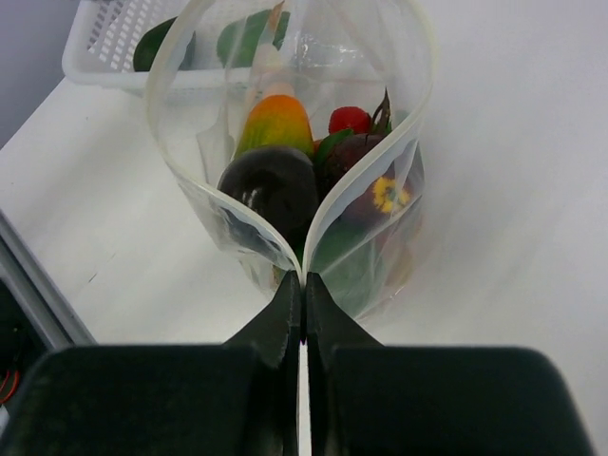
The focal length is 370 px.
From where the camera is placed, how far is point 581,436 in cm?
3.0

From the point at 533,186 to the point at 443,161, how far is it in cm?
8.2

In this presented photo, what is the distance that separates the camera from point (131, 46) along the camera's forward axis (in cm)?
44.5

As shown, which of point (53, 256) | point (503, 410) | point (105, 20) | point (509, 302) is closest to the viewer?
point (503, 410)

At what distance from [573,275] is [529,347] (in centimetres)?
7.0

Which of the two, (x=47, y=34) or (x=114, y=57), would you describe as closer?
(x=114, y=57)

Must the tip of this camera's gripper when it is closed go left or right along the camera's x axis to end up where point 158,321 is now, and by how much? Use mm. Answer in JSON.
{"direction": "left", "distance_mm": 159}

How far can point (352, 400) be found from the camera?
0.03 m

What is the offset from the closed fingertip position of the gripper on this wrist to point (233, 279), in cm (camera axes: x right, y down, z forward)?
(-7.6, 3.0, 23.7)

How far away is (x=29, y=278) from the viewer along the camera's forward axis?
47.2 centimetres

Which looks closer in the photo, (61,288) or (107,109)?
(61,288)

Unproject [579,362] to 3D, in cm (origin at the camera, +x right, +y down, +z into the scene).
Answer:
(21.3, 10.3, 28.9)

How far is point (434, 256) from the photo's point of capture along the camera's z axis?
1.111ft

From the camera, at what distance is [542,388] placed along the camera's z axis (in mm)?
32

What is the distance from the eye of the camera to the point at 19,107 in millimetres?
561

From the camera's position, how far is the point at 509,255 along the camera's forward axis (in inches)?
12.70

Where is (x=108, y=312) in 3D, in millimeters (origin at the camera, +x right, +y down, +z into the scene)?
(-225, 90, 418)

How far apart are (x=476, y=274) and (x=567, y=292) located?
0.233ft

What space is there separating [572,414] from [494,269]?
325 mm

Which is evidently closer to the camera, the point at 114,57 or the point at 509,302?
the point at 509,302

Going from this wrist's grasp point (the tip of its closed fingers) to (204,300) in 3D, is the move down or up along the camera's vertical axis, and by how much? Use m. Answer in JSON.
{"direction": "down", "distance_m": 0.052}

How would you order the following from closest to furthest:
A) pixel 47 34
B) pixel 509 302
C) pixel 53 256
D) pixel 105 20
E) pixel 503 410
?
pixel 503 410 → pixel 509 302 → pixel 105 20 → pixel 53 256 → pixel 47 34

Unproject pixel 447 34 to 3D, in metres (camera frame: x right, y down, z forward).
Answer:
(0.149, -0.210, 0.391)

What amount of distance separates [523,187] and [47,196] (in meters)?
0.56

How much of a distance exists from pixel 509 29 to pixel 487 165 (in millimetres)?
151

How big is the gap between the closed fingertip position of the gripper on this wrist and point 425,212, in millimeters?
234

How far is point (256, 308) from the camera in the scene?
37.1 centimetres
